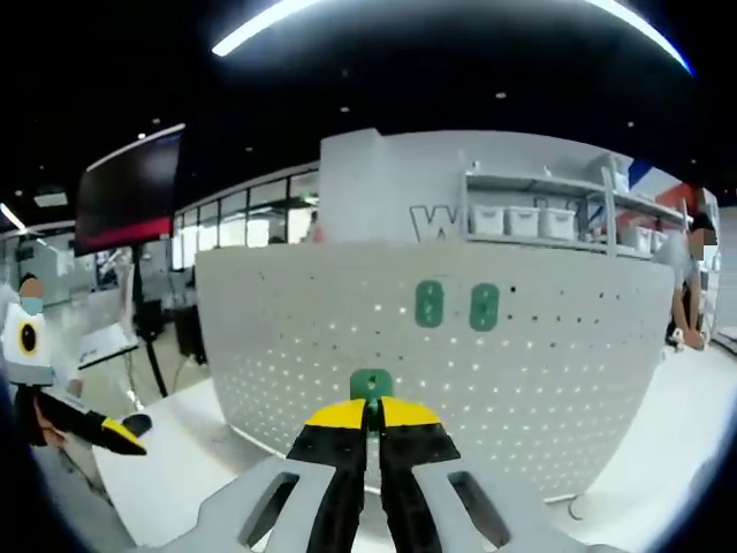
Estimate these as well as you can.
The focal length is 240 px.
the upright white pegboard at pixel x=553, y=380 range from camera (centimeters) = 19
the upright white pegboard at pixel x=553, y=380 / the surface at x=198, y=330 distance (centimeters) = 284
depth margin the surface at x=198, y=330 over the surface at x=189, y=392 (centimeters) = 162
